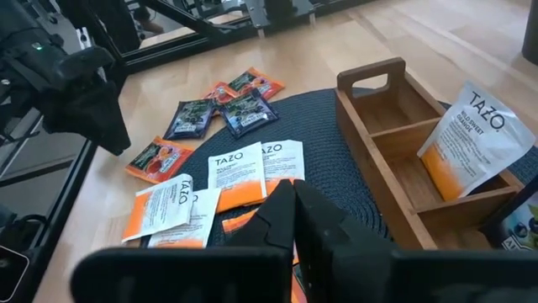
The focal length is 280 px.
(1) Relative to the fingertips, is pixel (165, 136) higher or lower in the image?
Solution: higher
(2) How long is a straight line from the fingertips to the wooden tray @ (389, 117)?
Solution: 24.0 cm
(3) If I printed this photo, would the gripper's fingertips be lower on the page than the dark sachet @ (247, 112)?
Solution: yes
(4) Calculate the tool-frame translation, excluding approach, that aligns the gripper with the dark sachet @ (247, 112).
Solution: left: 4.2 cm, down: 2.6 cm
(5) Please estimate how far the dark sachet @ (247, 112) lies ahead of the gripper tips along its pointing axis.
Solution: 27.3 cm
